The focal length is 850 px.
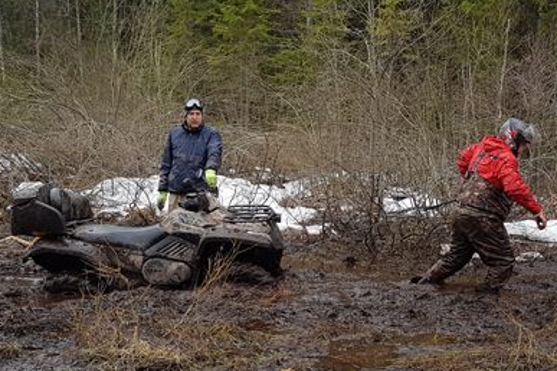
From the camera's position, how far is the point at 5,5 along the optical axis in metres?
38.4

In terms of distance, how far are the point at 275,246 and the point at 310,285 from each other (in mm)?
920

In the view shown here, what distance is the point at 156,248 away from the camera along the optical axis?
810cm

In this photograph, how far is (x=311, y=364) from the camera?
5908 mm

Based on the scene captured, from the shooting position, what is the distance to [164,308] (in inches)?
287

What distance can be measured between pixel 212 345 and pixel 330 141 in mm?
6563

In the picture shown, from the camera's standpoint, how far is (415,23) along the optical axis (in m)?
14.1

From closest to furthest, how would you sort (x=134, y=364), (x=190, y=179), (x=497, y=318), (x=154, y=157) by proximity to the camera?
(x=134, y=364)
(x=497, y=318)
(x=190, y=179)
(x=154, y=157)

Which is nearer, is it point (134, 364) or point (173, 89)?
point (134, 364)

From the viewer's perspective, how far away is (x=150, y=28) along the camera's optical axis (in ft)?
61.1

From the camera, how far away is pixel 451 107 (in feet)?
42.8

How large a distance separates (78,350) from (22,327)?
0.96 metres

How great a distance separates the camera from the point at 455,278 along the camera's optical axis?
956 cm

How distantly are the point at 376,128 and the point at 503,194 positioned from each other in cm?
307

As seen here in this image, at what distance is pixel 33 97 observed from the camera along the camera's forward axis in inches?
684

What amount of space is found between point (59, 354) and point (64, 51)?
12910 millimetres

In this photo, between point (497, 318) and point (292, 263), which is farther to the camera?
point (292, 263)

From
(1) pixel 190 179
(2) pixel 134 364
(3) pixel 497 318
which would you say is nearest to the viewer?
(2) pixel 134 364

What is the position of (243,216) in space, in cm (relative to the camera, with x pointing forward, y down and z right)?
(819, 30, -33)

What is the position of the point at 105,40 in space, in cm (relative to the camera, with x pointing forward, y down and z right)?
(1885, -322, -385)

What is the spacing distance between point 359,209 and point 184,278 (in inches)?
149

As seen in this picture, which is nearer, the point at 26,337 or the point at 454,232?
the point at 26,337

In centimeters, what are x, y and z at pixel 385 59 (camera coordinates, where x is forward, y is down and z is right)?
(1150, -170, 144)
